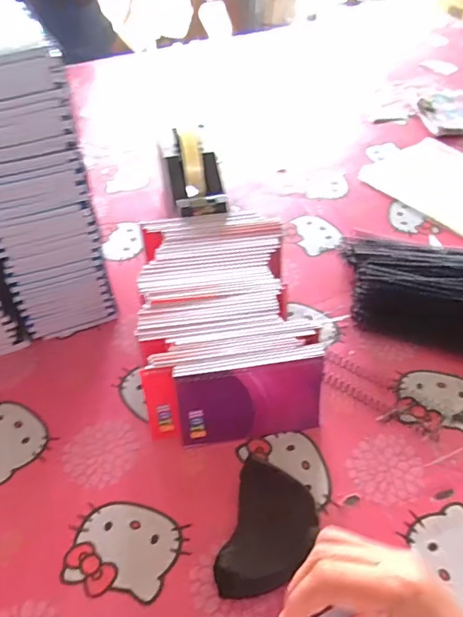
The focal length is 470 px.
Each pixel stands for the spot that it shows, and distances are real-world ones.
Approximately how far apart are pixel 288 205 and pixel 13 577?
527 mm

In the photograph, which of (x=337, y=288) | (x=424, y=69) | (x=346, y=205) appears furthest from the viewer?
(x=424, y=69)

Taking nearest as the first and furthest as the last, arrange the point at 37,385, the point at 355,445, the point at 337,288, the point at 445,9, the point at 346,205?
the point at 355,445, the point at 37,385, the point at 337,288, the point at 346,205, the point at 445,9

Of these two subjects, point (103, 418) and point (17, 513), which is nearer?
point (17, 513)

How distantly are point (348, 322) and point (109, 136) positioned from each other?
21.85 inches

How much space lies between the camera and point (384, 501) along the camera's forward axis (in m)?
0.40

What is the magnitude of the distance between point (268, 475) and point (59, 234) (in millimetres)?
286

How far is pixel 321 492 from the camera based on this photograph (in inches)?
16.01

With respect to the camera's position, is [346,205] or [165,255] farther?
[346,205]

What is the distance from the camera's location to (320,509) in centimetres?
39.8

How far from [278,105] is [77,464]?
844mm

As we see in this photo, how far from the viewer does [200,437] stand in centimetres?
43.0

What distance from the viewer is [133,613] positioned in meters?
0.35

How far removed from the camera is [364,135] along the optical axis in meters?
0.81

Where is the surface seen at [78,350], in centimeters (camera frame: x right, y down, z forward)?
(-16.5, 4.5, 50.9)

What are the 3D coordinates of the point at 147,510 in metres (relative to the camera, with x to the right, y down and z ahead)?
(-0.070, 0.170, 0.395)

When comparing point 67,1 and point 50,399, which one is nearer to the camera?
point 50,399

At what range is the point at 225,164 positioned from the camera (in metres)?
0.78

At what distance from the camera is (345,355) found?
49.5 centimetres

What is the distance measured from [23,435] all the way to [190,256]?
237 mm

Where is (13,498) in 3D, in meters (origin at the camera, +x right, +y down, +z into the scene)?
(-0.187, 0.162, 0.404)

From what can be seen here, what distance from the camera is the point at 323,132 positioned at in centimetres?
83.4

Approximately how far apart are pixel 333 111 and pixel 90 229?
67.1 centimetres
